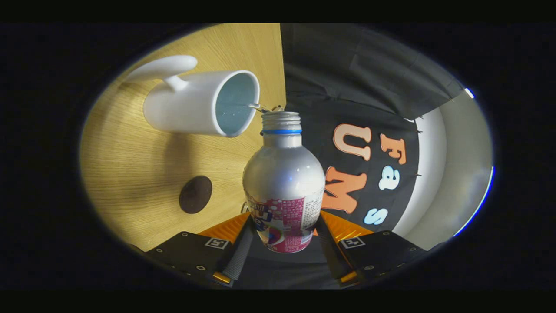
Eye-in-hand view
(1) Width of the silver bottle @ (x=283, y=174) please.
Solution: 6.1 centimeters
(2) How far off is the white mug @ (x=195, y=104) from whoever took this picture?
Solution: 6.8 centimeters
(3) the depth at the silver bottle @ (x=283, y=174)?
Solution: 8.8 centimeters
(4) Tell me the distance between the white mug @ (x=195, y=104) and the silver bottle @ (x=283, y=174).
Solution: 7.7 centimeters
